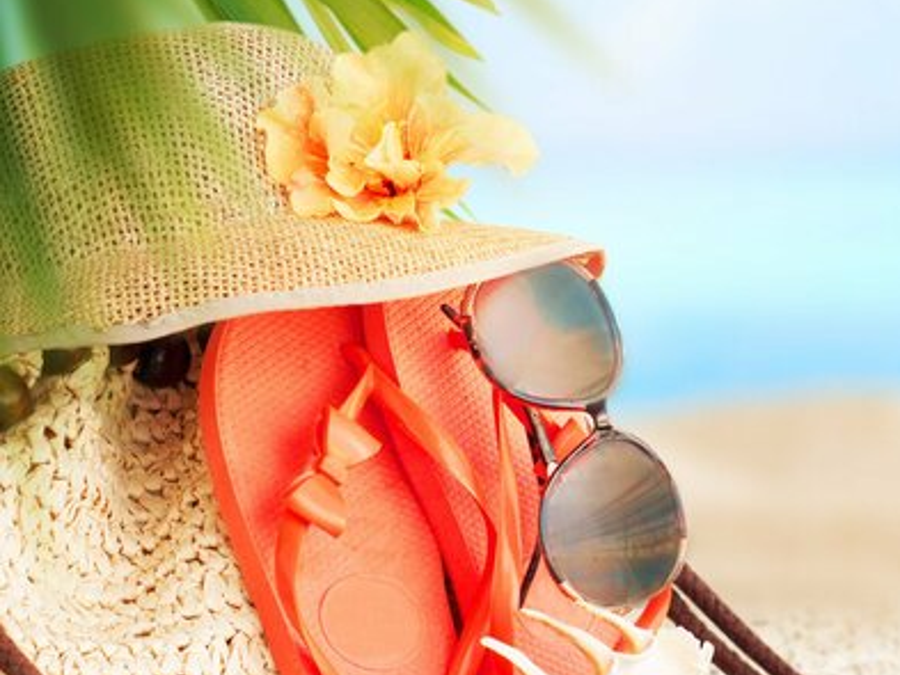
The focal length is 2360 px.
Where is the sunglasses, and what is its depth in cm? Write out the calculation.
Pixel: (612, 465)
Edge pixels: (520, 273), (640, 602)
Size in the image = sqrt((640 - 520)^2 + (602 - 273)^2) = 350 px
Actual size ≈ 14.0 cm
Depth = focal length * actual size / size in the image = 2360 * 14.0 / 350 = 94.4 cm
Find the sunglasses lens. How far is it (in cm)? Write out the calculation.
Pixel: (614, 522)
Edge pixels: (605, 435), (621, 605)
Size in the image = sqrt((621 - 605)^2 + (605 - 435)^2) = 171 px
Actual size ≈ 6.8 cm
Depth = focal length * actual size / size in the image = 2360 * 6.8 / 171 = 93.8 cm
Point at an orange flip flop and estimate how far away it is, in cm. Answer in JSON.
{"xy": [349, 575], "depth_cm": 92.8}
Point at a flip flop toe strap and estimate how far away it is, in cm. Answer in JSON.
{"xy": [330, 520], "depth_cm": 88.9}
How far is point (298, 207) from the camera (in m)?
0.913
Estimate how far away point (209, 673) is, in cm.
91.3
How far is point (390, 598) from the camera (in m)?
0.935
